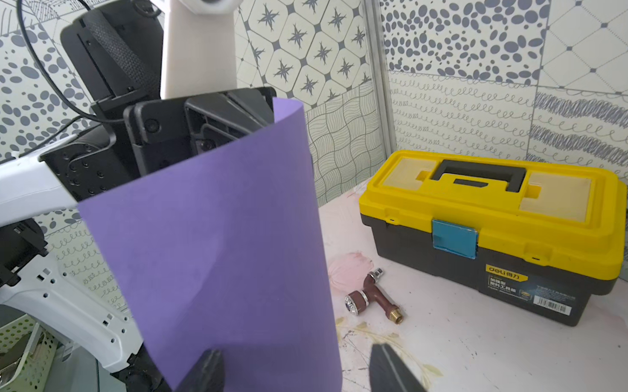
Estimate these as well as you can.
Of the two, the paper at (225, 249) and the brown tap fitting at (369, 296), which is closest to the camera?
the paper

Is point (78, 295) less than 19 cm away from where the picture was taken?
no

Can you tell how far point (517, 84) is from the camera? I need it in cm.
Roughly 55.3 cm from the viewpoint.

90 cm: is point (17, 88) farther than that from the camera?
no

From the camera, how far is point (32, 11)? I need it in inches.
I'd say 18.4 in.

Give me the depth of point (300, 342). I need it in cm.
Somewhere near 10.5 cm.

